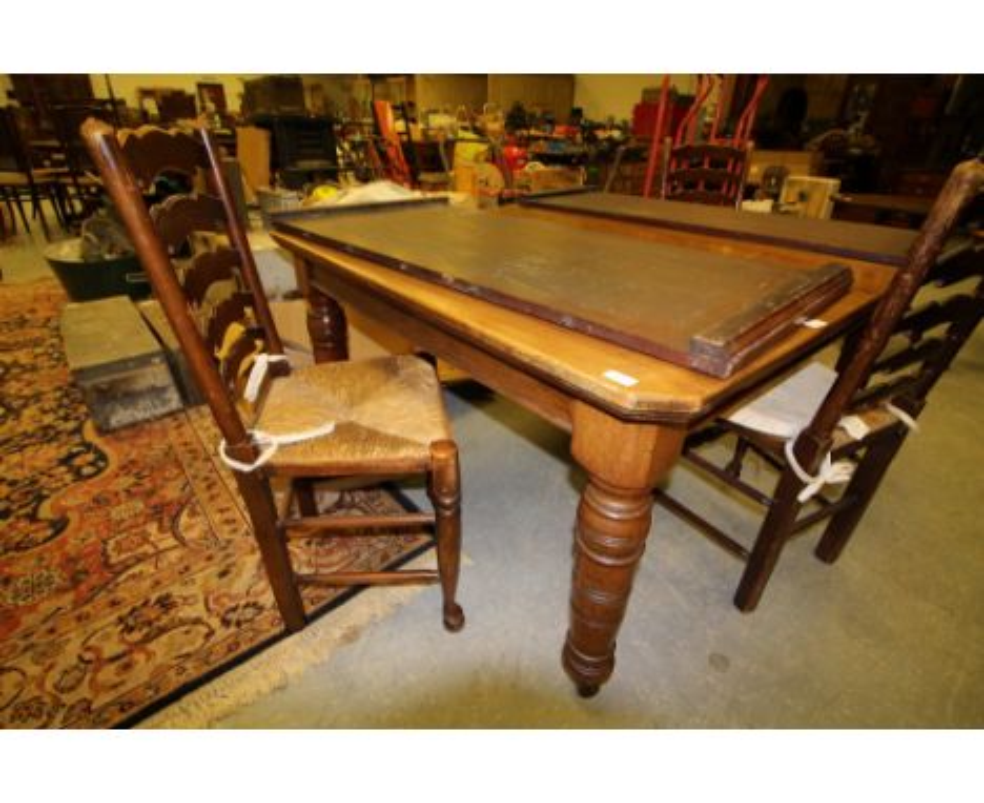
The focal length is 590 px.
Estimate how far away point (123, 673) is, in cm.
165.0
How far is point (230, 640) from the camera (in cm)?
175.6
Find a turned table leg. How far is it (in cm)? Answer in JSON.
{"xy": [610, 532], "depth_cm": 123.7}
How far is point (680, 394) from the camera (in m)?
0.998
